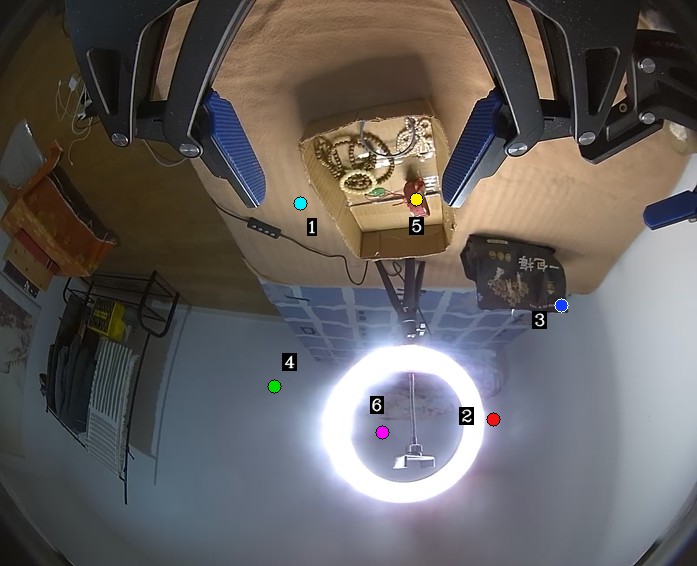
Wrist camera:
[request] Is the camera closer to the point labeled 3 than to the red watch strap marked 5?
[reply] No.
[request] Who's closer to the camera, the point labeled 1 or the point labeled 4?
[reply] The point labeled 1.
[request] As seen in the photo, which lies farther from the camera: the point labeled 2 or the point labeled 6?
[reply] The point labeled 6.
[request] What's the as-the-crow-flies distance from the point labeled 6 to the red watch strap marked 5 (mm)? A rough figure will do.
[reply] Approximately 1378 millimeters.
